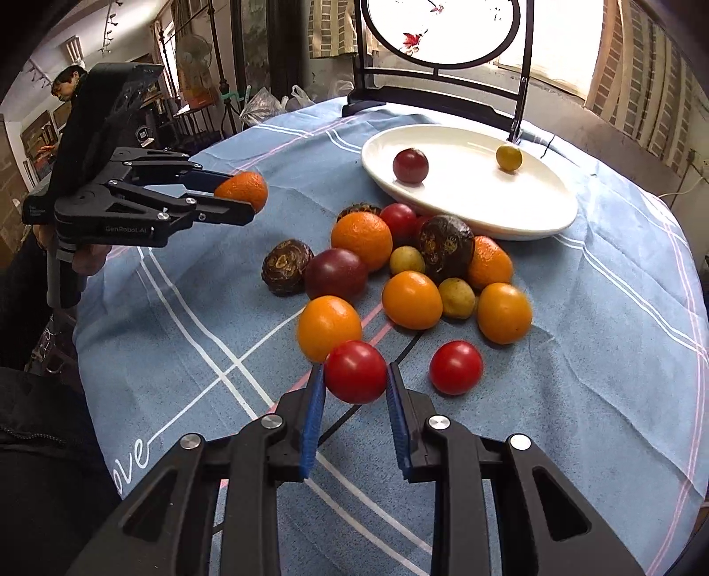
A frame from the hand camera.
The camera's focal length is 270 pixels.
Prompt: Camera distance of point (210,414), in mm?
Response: 140 mm

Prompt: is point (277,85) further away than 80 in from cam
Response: no

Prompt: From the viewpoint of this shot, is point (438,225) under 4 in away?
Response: no

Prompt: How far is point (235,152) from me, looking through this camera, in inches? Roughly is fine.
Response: 15 in

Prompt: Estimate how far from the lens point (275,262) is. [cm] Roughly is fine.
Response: 19 cm

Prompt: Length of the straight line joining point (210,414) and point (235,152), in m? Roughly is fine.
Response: 0.43 m

